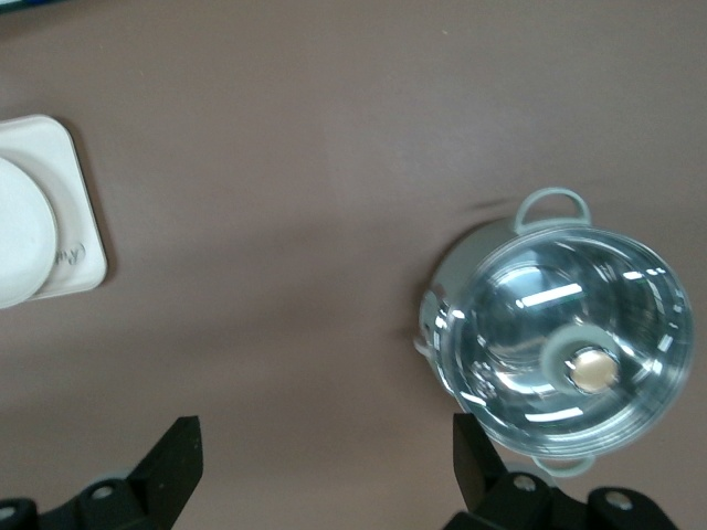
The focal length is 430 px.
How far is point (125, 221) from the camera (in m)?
0.544
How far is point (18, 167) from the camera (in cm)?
53.2
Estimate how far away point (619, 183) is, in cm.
51.5
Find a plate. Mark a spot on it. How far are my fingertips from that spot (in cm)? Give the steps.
Where the fingertips would meet: pixel (328, 422), depth ≈ 16.4 cm
Plate: pixel (28, 225), depth ≈ 54.6 cm
Forward = object depth − fingertip depth = 54.6 − 16.4 = 38.2 cm
Right of the fingertips ≈ -41.2 cm
Down from the fingertips ≈ -11.3 cm
Distance = √(forward² + right² + down²) = √(38.2² + (-41.2)² + (-11.3)²) = 57.3 cm
